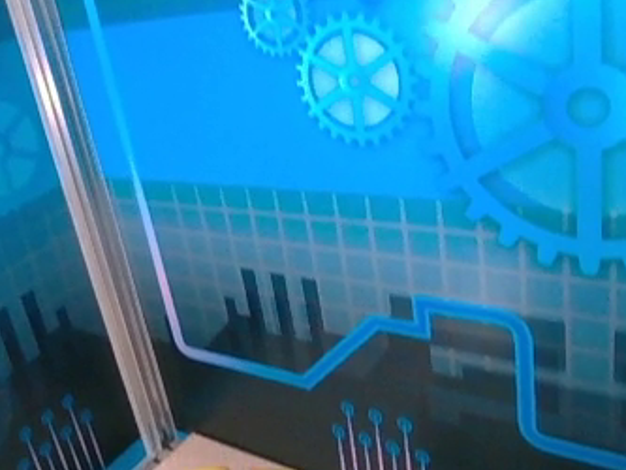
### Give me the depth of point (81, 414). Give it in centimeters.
~98.6cm

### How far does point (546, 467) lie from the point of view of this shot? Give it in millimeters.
~757mm

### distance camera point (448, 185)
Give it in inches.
~26.9in

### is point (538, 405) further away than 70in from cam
nope

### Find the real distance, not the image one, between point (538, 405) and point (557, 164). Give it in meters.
~0.247m

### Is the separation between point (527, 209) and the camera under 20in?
nope

